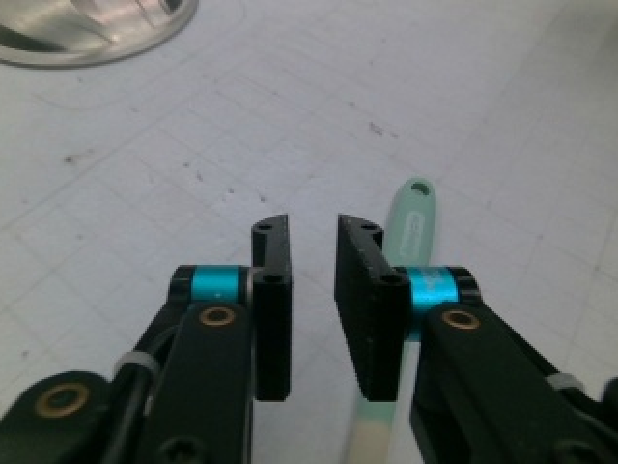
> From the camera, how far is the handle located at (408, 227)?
17.6 centimetres
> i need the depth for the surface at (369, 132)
21.5 centimetres
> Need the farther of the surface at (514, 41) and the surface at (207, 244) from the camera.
the surface at (514, 41)
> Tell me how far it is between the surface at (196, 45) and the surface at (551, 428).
25.2 centimetres
